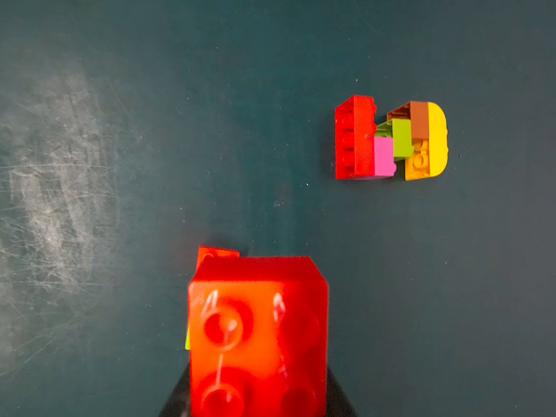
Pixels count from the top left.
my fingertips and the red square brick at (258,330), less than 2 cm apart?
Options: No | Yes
No
